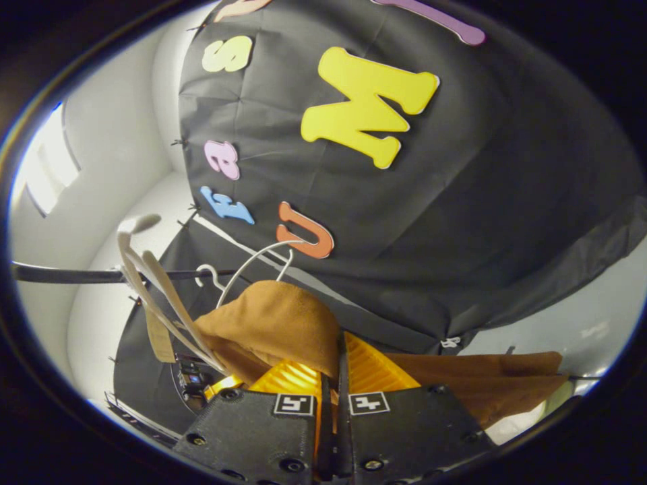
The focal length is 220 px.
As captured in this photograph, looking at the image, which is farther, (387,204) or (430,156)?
(387,204)

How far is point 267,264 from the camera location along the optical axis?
1.161 meters

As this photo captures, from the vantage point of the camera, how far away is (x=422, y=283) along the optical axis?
86.8 cm

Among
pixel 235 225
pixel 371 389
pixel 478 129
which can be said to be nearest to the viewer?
pixel 371 389

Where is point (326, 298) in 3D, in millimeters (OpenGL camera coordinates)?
(15, -347, -1138)

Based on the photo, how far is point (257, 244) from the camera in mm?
1203

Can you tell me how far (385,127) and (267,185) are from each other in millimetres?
518

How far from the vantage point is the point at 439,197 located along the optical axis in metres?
0.533

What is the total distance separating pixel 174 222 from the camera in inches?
67.59

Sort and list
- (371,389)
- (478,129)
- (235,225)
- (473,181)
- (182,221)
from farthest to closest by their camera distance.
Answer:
(182,221) → (235,225) → (473,181) → (478,129) → (371,389)

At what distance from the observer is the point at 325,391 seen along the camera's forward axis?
7.4cm

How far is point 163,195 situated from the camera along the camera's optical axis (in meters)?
1.825

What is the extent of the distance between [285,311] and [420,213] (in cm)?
59.5

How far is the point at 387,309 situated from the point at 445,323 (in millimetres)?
368

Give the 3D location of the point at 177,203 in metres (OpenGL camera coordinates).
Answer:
(-1.513, 0.470, -1.831)

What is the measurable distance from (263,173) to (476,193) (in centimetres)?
72.1

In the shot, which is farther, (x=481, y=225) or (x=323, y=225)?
(x=323, y=225)

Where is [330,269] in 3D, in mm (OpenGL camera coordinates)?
(35, -149, -1060)

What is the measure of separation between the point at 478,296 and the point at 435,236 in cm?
49.7

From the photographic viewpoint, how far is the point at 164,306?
101.7cm

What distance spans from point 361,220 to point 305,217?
9.15 inches

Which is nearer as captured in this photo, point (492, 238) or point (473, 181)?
point (473, 181)

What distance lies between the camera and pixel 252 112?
0.567 m
